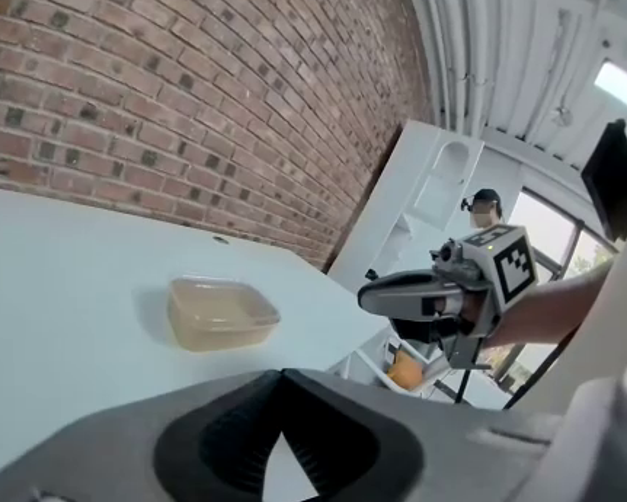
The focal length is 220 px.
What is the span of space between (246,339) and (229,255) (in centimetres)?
37.6

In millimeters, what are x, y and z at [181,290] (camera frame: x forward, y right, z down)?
(270, -185, 54)

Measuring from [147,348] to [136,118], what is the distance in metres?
0.562

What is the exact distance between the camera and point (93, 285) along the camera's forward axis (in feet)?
0.710

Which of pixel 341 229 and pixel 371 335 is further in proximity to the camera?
pixel 341 229

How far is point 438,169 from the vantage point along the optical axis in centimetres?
136.4

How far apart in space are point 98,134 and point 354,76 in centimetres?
109.3

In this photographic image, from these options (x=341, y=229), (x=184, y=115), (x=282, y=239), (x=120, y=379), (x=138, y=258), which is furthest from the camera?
(x=341, y=229)

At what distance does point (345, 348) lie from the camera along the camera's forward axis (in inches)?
18.28

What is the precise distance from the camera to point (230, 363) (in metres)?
0.256

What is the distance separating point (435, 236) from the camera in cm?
216.8

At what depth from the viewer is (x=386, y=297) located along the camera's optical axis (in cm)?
20.7

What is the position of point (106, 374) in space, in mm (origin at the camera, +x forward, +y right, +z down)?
(137, -197, 119)

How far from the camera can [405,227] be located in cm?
187.7

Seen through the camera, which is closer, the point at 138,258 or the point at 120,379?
the point at 120,379

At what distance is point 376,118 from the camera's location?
126.6 cm

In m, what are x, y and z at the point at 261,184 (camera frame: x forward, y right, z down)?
(0.847, -0.205, -0.271)

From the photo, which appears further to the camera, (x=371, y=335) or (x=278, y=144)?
(x=278, y=144)

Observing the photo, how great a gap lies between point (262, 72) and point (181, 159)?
0.400 meters

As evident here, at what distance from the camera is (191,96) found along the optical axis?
0.490 m

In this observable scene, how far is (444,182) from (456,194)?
0.111 meters

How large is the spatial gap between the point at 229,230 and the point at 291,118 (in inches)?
20.09

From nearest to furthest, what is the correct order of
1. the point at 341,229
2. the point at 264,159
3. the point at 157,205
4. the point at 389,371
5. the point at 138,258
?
the point at 138,258 < the point at 157,205 < the point at 264,159 < the point at 389,371 < the point at 341,229
